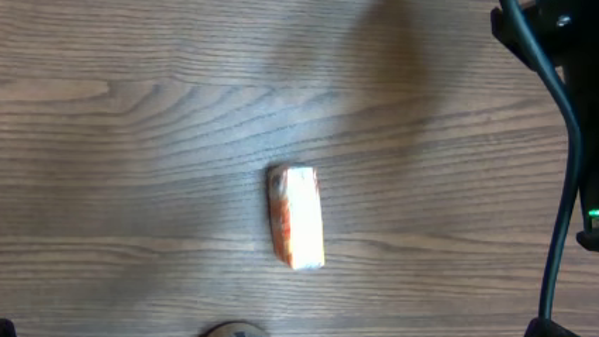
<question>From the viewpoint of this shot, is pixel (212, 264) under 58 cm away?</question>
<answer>Yep</answer>
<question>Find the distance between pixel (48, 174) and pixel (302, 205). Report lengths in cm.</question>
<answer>About 19.7 cm</answer>
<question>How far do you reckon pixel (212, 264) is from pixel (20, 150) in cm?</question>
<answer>About 17.5 cm</answer>
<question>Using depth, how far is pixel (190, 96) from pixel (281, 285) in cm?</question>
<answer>About 17.2 cm</answer>
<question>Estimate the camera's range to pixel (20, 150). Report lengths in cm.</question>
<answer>About 33.0 cm</answer>
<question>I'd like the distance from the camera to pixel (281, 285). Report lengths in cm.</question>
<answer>About 38.2 cm</answer>
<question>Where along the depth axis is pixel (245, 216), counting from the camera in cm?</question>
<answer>About 37.3 cm</answer>
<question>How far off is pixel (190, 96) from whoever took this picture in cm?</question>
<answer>About 36.1 cm</answer>
